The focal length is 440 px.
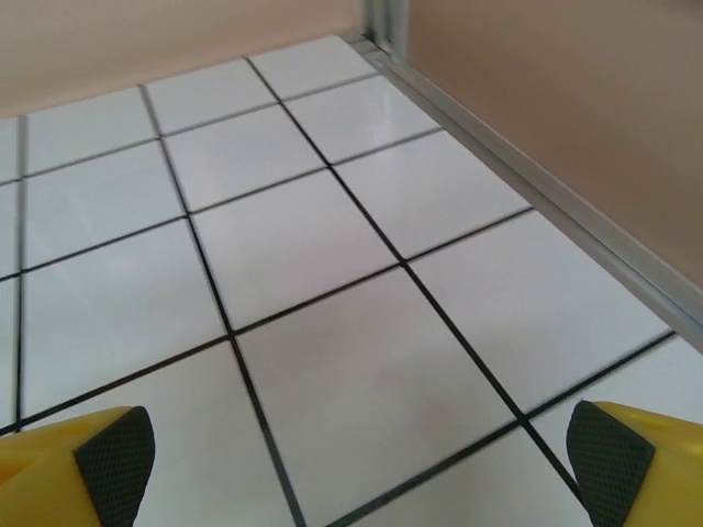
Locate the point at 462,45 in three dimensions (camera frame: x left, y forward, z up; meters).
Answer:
(-0.097, 0.374, 0.194)

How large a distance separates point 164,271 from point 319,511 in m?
0.16

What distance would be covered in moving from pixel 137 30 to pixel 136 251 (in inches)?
9.95

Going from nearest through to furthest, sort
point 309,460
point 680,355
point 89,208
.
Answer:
point 309,460 < point 680,355 < point 89,208

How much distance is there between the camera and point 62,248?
0.866ft

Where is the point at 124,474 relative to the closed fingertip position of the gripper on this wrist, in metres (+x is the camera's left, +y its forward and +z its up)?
(0.046, -0.010, -0.006)

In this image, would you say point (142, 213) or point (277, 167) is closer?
point (142, 213)

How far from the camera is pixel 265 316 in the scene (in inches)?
8.88

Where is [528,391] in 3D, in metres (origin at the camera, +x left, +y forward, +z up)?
(-0.079, 0.193, -0.055)

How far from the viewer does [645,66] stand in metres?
0.24

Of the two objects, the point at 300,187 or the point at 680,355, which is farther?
the point at 300,187

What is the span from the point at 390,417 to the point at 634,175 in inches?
8.26

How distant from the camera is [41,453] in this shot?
0.07 metres

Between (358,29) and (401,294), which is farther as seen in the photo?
(358,29)

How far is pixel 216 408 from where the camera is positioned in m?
0.20

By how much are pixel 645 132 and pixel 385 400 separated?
21.6 centimetres

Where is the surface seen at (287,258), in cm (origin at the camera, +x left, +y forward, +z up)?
(3.7, 25.1, 0.6)

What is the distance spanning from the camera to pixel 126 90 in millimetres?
386

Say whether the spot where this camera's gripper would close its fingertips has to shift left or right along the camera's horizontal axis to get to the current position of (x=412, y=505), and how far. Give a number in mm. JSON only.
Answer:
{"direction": "right", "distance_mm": 22}

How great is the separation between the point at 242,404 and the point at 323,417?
38 millimetres

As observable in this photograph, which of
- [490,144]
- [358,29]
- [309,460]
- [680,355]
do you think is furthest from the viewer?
[358,29]

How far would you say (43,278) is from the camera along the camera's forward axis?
24.9 cm

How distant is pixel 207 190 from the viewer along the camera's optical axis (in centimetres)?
29.4

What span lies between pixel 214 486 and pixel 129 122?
0.30 metres

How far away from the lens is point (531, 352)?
8.07 inches

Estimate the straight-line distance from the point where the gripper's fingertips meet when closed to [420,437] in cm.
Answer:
10.1

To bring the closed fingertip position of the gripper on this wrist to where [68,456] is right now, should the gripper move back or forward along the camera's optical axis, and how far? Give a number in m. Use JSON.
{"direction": "back", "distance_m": 0.023}
